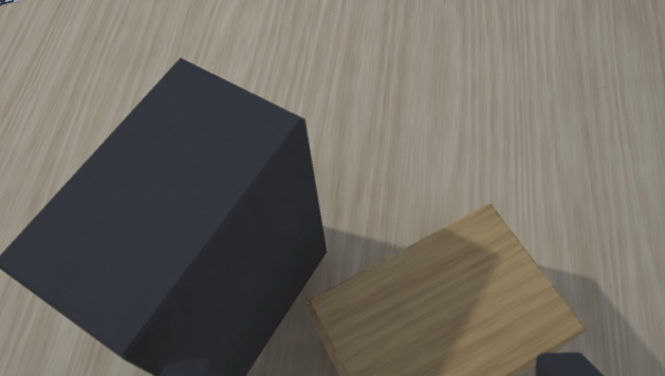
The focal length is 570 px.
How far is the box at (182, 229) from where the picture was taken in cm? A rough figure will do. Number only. 12
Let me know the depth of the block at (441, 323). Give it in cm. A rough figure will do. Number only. 16
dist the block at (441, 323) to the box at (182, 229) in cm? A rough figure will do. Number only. 8
